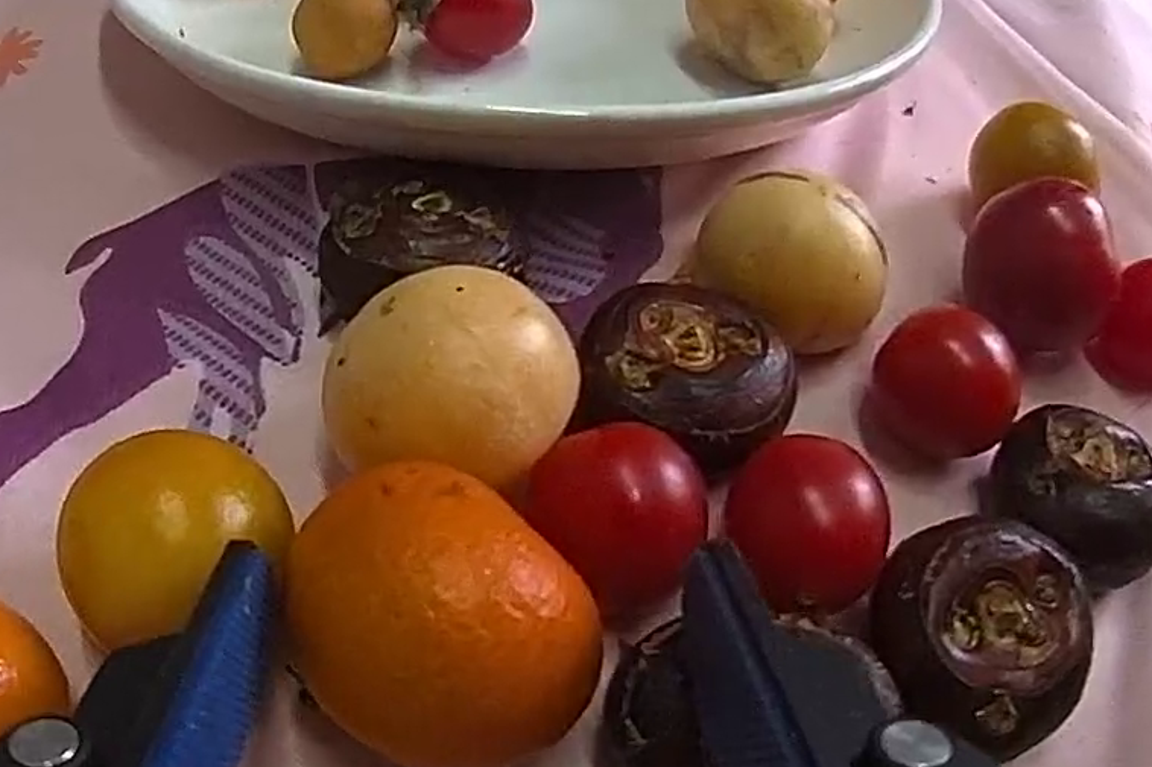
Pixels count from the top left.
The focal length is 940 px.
Prompt: For a two-finger grasp, how wide is the orange @ (x=444, y=634)? [inches]
Response: Roughly 1.7 inches.

Prompt: what is distance between the white oval plate @ (x=605, y=78) and the orange @ (x=444, y=634)
[inches]
Response: Roughly 7.0 inches.

Prompt: Tell me: the orange @ (x=444, y=634) or the white oval plate, which is nearer the camera?
Response: The orange.

